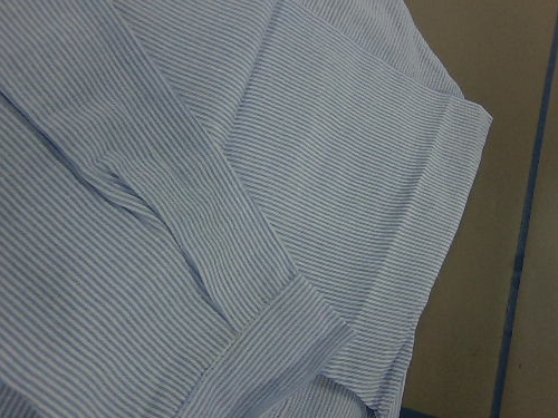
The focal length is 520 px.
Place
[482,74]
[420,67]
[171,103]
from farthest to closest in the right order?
[482,74] > [420,67] > [171,103]

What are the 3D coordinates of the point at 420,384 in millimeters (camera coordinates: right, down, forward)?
(90, 111, 334)

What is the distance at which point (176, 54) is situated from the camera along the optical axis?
0.28 meters

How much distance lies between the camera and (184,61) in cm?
27.6

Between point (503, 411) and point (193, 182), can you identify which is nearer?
point (193, 182)

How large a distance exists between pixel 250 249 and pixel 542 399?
268mm

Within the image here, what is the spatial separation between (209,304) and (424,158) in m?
0.18

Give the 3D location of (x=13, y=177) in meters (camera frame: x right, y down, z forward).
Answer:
(-0.117, -0.014, 0.228)

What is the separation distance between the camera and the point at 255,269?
283 mm

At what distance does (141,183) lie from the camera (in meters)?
0.26

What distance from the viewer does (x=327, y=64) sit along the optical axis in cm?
32.5

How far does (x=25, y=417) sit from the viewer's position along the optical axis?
226 millimetres

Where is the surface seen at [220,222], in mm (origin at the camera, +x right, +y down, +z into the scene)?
(-31, 7, 276)

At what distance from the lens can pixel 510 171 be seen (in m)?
0.40

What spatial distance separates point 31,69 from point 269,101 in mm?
125

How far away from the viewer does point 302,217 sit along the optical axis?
0.992 feet

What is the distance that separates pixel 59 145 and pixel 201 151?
0.230ft

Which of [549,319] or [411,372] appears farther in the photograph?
[549,319]

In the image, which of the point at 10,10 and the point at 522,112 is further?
the point at 522,112

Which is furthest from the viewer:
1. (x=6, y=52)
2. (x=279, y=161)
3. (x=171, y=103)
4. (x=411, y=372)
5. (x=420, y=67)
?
(x=420, y=67)

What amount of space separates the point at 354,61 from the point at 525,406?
27.7 cm

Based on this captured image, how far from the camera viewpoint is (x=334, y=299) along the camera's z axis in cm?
30.5

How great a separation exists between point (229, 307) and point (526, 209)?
0.26 meters
